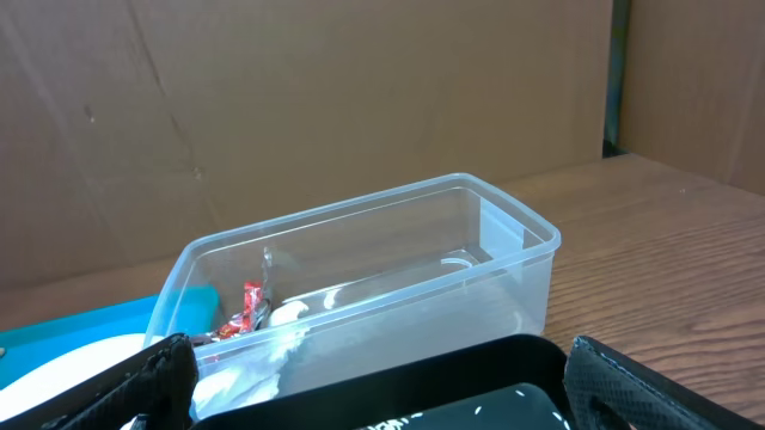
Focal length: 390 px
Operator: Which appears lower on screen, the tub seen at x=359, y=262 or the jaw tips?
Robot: The jaw tips.
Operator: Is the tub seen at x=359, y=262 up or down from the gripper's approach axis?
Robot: Down.
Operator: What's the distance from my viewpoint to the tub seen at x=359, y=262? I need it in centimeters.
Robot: 45.6 centimetres.
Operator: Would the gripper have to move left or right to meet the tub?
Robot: Left.
